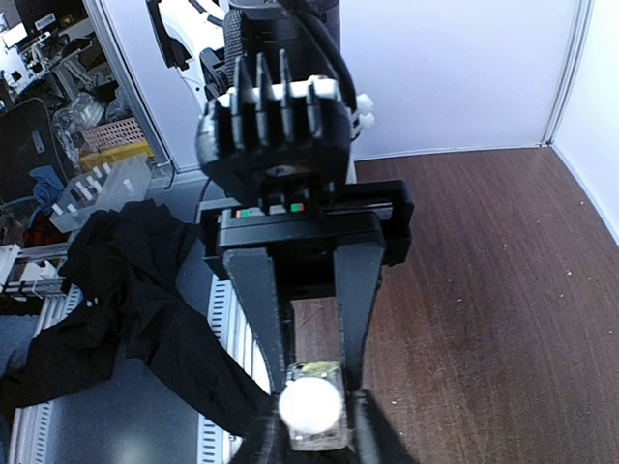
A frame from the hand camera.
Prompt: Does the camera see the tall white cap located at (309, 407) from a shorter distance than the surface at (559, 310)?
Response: Yes.

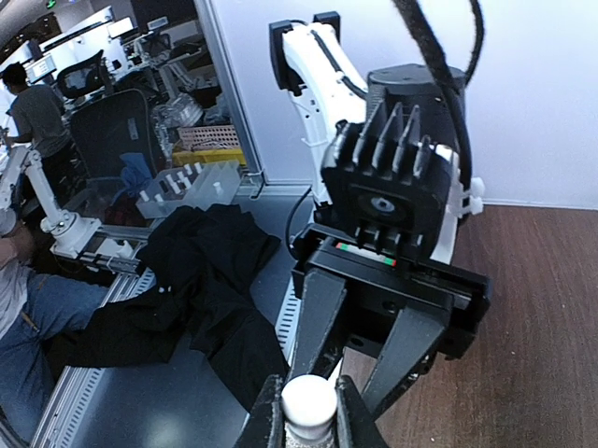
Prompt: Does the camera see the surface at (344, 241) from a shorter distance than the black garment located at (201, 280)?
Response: Yes.

